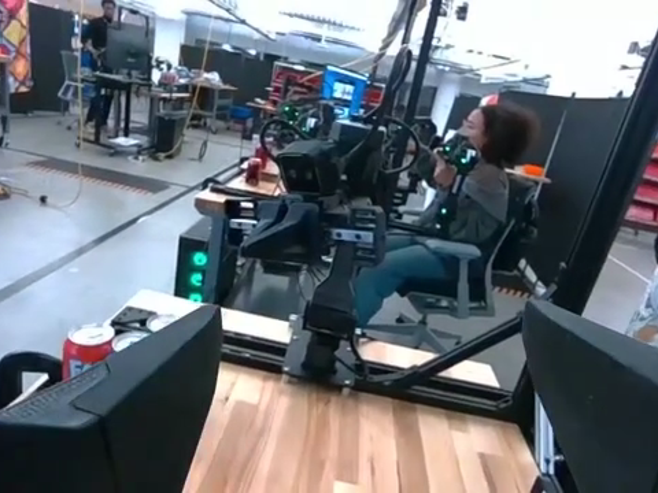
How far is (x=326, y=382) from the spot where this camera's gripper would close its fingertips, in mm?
697

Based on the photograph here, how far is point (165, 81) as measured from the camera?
17.246ft

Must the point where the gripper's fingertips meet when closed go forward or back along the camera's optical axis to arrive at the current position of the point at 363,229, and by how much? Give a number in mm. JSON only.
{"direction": "forward", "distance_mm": 327}

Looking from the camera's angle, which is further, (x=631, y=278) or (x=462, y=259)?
(x=631, y=278)

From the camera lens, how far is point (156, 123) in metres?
5.45

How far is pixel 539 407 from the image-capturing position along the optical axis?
72.2 cm

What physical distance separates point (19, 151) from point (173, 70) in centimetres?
193.9

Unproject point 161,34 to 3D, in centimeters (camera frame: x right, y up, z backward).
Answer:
(-195.4, 246.3, -513.0)

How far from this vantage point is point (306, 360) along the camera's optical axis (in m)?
0.78

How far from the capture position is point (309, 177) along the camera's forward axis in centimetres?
45.0

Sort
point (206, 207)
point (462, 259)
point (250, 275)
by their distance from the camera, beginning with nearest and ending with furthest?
point (206, 207)
point (462, 259)
point (250, 275)

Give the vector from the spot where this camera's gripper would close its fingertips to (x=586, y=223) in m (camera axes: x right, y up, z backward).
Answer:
(0.377, 0.054, -0.557)

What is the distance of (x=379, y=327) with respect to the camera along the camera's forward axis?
7.132ft

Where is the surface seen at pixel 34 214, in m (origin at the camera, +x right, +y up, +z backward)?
(-2.354, 0.257, -3.505)

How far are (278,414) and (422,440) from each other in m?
0.23

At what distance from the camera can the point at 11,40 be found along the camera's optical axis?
488.5 cm

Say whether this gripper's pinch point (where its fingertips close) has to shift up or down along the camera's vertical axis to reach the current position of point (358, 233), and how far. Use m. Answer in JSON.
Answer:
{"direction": "up", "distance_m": 0.033}

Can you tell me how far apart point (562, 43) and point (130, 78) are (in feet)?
15.27

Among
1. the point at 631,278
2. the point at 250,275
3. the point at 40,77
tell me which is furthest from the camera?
the point at 40,77

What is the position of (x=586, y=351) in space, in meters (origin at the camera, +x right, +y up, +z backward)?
(0.047, -0.019, -0.080)

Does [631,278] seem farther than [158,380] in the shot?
Yes

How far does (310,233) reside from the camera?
43.6 cm

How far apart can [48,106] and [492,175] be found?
5.69m

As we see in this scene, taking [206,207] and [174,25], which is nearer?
[206,207]

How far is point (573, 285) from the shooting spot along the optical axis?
0.70m

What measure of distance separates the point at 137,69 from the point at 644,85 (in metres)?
5.59

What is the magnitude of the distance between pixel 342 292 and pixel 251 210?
0.29 metres
